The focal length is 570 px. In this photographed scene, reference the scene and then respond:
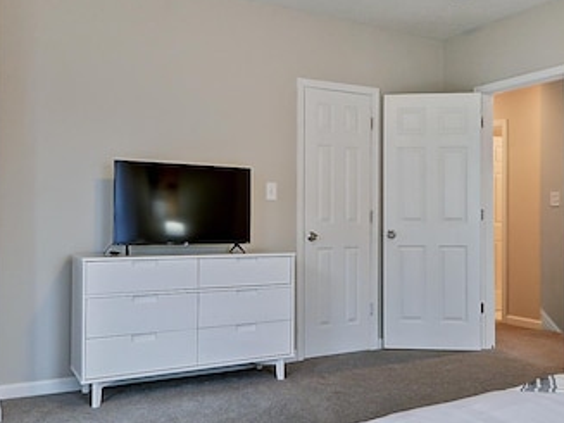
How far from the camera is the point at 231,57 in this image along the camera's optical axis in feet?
13.0

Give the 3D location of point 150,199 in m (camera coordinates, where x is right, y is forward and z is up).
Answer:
(-0.78, 3.46, 0.07)

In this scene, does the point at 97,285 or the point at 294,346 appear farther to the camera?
the point at 294,346

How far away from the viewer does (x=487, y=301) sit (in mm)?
4442

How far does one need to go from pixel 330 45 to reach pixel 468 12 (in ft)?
3.41

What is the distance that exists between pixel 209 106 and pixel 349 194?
1270 mm

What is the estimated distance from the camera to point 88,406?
3.13 meters

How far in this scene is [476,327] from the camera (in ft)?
14.4

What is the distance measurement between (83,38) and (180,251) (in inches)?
56.0

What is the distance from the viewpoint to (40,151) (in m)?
3.40

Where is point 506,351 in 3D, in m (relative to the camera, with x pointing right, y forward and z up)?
(1.75, 4.37, -1.09)

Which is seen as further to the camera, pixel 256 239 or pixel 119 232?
pixel 256 239

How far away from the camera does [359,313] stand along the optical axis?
14.5 ft

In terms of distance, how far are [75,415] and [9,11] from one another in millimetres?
2267

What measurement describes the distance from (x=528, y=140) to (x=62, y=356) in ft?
15.0

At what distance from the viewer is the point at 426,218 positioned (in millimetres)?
4474

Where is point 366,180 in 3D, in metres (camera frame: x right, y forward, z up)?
(0.67, 4.48, 0.25)

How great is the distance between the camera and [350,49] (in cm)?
444

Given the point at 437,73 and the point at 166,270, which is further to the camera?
the point at 437,73

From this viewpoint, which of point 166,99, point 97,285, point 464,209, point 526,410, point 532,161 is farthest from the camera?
point 532,161

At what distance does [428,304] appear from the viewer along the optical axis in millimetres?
4458

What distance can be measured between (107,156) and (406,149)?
2.27 meters

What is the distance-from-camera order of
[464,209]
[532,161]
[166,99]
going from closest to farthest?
1. [166,99]
2. [464,209]
3. [532,161]
